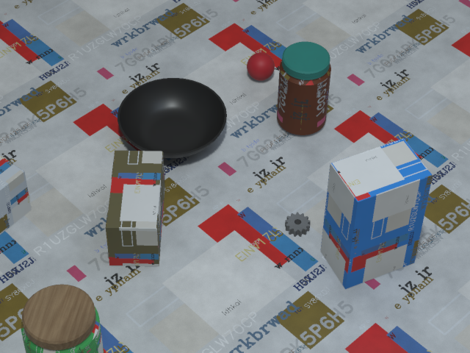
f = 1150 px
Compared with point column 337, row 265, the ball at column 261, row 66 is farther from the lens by 0.22m.
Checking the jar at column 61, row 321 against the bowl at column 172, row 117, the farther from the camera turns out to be the bowl.
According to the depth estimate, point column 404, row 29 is 1.73m from the camera.
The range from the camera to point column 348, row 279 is 1.39m.
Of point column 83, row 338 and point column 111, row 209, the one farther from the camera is point column 111, row 209.
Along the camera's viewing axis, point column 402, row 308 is 1.38m out.
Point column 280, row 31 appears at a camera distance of 1.72m.
